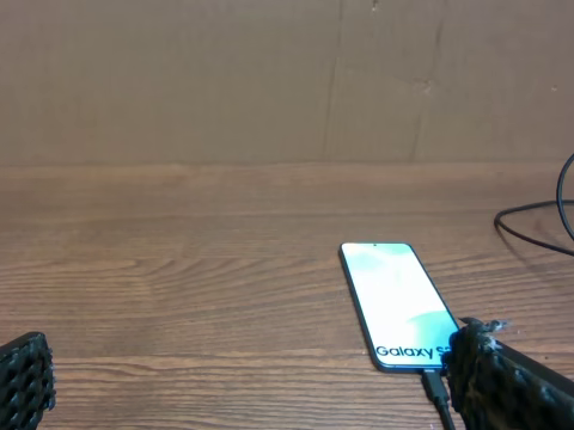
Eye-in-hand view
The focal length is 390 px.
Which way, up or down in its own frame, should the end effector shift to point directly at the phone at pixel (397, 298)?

Down.

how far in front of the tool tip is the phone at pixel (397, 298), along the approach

Roughly 20.3cm.

